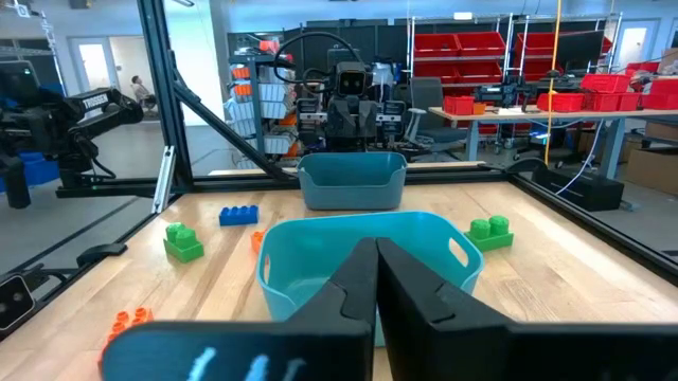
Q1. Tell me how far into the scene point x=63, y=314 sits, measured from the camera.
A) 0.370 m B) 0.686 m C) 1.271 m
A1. A)

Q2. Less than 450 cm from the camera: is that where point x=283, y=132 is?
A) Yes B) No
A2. A)

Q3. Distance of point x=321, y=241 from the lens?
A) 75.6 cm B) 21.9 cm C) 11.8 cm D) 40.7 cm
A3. D)

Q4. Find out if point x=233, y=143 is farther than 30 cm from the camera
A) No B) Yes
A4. B)

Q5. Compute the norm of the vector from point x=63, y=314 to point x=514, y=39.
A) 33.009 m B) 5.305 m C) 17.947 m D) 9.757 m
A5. B)

